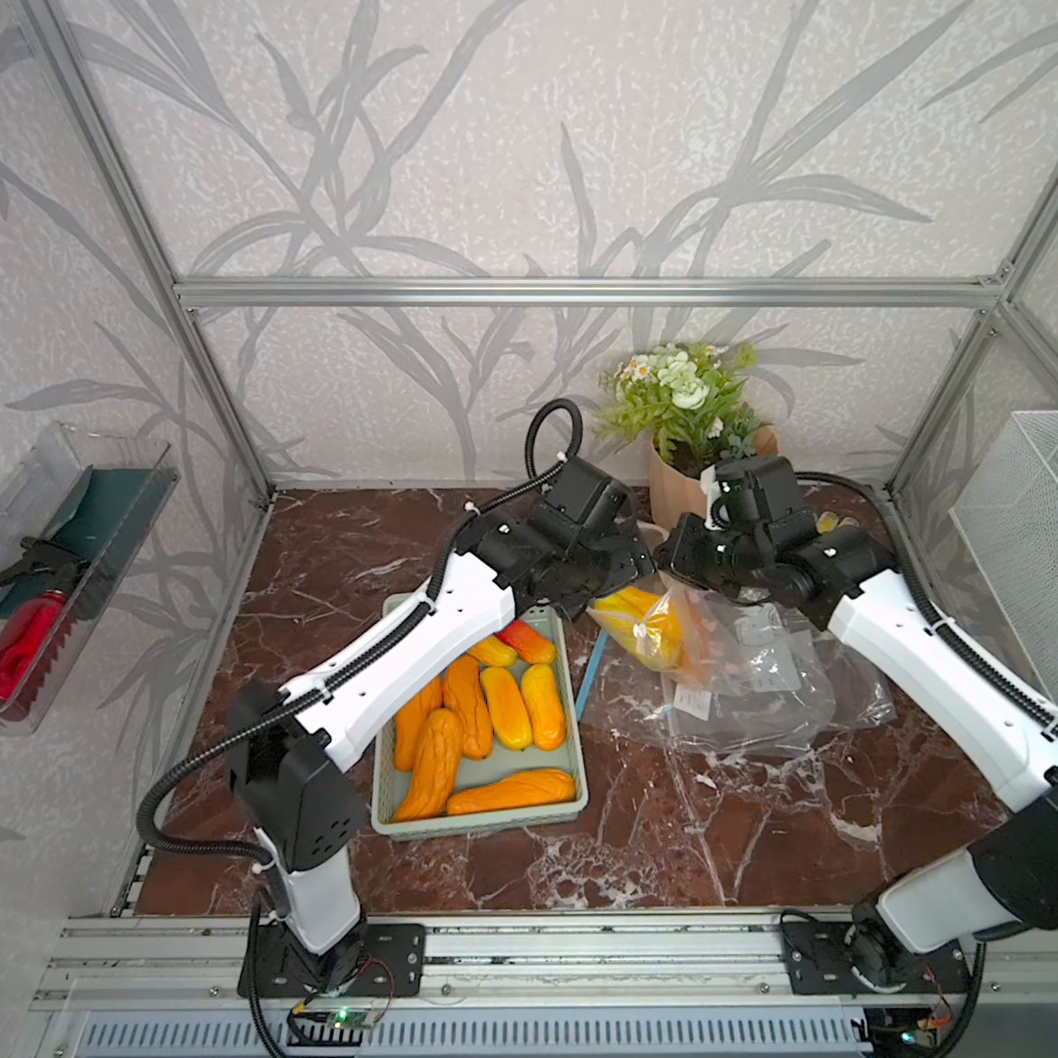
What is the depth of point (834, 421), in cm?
117.6
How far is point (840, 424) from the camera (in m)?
1.18
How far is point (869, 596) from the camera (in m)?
0.52
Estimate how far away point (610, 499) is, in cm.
60.1
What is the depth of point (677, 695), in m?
0.95
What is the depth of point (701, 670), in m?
0.91
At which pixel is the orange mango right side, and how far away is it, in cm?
(537, 684), 91.9 cm
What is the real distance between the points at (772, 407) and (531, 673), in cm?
62.6
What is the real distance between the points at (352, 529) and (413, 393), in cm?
26.1
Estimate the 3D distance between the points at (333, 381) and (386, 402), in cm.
9.0
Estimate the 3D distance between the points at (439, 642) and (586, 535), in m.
0.18
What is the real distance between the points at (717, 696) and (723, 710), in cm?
2.1
